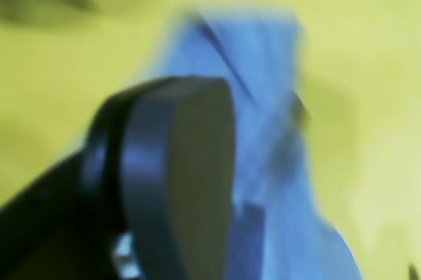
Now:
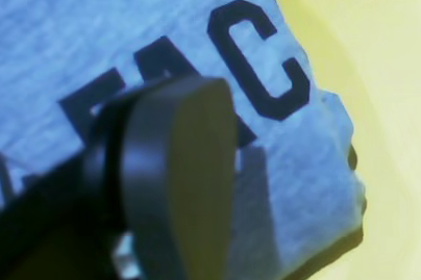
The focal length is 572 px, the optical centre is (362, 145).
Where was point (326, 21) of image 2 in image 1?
out of view
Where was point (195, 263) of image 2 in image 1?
on the gripper
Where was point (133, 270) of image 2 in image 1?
on the gripper
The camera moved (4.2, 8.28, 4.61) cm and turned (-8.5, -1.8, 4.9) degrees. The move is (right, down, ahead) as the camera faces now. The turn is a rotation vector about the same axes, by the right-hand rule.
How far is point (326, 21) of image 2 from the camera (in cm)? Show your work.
In image 1: out of view, so can't triangulate
Depth by eye ≈ 24.5 cm
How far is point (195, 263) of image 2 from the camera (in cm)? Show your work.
In image 1: it moves with the camera, so can't triangulate
Depth by eye ≈ 9.0 cm
